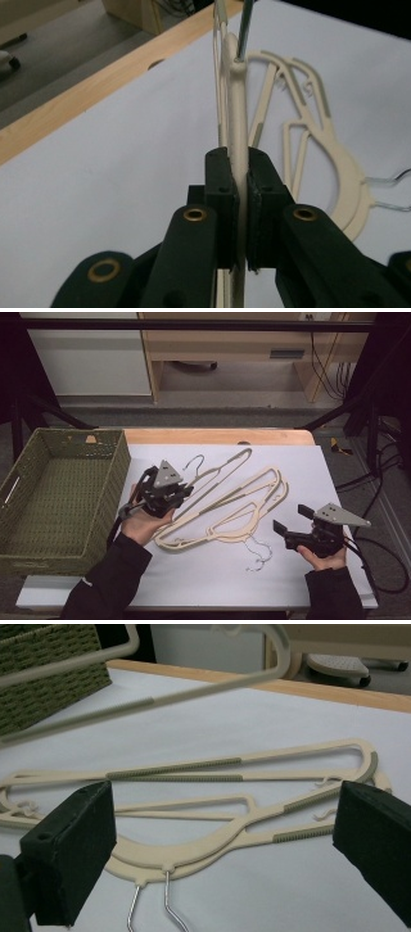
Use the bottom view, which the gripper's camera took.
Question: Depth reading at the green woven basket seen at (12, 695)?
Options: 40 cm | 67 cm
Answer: 40 cm

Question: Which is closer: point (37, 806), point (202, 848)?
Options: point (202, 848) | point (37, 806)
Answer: point (202, 848)

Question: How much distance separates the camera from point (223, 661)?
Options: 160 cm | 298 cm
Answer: 160 cm

